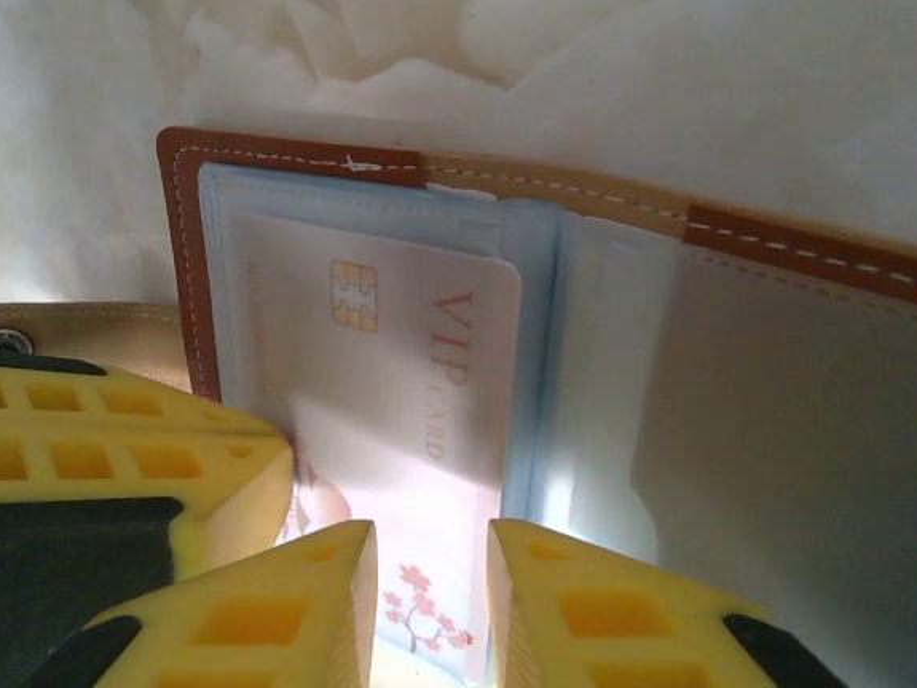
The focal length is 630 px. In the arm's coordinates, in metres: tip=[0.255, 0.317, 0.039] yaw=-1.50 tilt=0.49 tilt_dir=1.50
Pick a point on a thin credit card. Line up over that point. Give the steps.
Thin credit card: at (381, 348)
Spot straight below the gripper: (471, 495)
Offset right in the picture ≈ -0.017 m
Offset up in the picture ≈ 0.023 m
Picture right, in the arm's axes = (cos(yaw), sin(yaw)) = (cos(-1.50), sin(-1.50)) = (0.071, -0.997)
Picture up, in the arm's axes = (-sin(yaw), cos(yaw)) = (0.997, 0.071)
Move = offset right × picture right + offset up × picture up = -0.017 × (0.071, -0.997) + 0.023 × (0.997, 0.071) = (0.022, 0.019) m
Target = tip + move = (0.255, 0.317) + (0.022, 0.019) = (0.277, 0.336) m
Distance to move = √(0.022² + 0.019²) = 0.029 m
Lined up before the move (within 0.02 m)? 0.029 ≥ 0.02, so no
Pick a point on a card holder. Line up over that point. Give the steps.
Card holder: at (724, 401)
Spot straight below the gripper: (471, 495)
Offset right in the picture ≈ 0.035 m
Offset up in the picture ≈ 0.022 m
Picture right, in the arm's axes = (cos(yaw), sin(yaw)) = (cos(-1.50), sin(-1.50)) = (0.071, -0.997)
Picture up, in the arm's axes = (-sin(yaw), cos(yaw)) = (0.997, 0.071)
Move = offset right × picture right + offset up × picture up = 0.035 × (0.071, -0.997) + 0.022 × (0.997, 0.071) = (0.024, -0.033) m
Target = tip + move = (0.255, 0.317) + (0.024, -0.033) = (0.279, 0.284) m
Distance to move = √(0.024² + (-0.033)²) = 0.041 m
Lined up before the move (within 0.02 m)? 0.041 ≥ 0.02, so no
